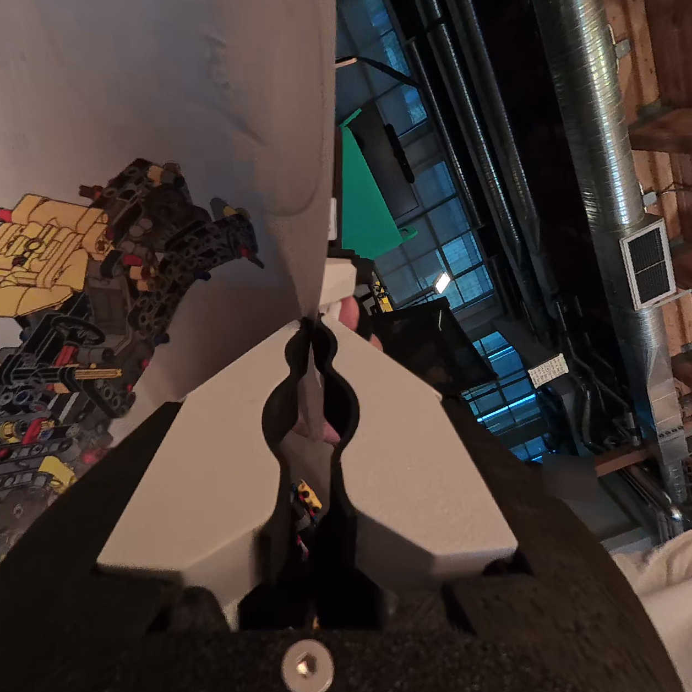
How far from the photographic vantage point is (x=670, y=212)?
14.176ft

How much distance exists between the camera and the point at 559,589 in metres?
0.063

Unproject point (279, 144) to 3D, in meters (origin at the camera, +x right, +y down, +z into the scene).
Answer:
(-0.021, -0.059, 0.132)

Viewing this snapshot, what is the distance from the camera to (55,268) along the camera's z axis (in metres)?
0.157

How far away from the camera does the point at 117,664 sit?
4.7 cm

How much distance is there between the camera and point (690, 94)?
3542 mm

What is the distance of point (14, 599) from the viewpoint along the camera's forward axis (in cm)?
5.6

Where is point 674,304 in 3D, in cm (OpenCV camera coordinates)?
(325.5, -41.2, 470.9)

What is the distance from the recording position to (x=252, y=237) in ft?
0.493

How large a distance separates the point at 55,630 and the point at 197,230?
13.1 centimetres

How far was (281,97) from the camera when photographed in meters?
0.125

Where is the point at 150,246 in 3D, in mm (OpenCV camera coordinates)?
(-73, -37, 160)

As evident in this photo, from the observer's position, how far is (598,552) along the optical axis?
0.068 meters
